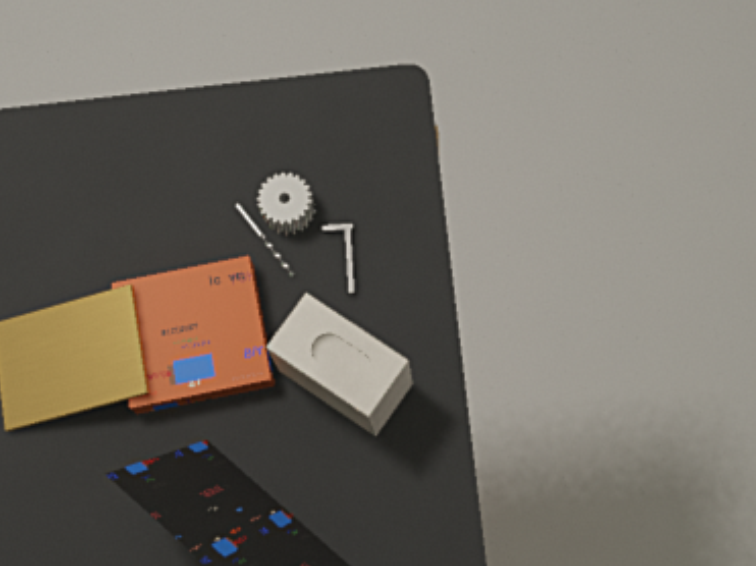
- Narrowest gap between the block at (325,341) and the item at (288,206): 60 millimeters
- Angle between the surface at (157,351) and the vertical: 90 deg
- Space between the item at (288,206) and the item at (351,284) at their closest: 9 millimeters
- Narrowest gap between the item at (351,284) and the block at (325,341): 24 millimeters
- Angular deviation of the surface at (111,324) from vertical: 77 deg
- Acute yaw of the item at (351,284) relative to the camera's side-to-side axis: 86 deg
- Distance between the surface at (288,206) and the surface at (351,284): 63 millimeters
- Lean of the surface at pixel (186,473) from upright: 25 deg
